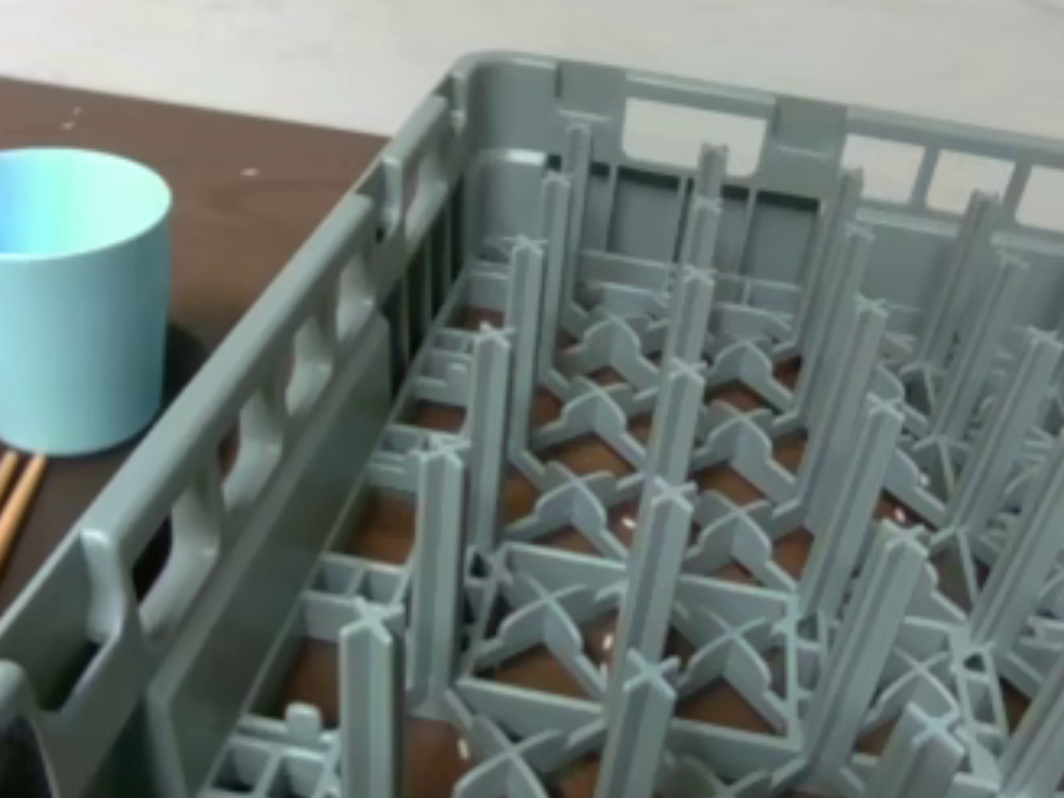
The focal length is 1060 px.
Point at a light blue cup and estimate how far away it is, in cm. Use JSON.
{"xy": [34, 225], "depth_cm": 35.4}
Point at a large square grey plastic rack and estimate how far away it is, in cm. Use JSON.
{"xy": [712, 569], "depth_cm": 34.0}
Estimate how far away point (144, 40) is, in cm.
59.9
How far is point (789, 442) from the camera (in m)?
0.400
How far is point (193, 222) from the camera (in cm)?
50.2
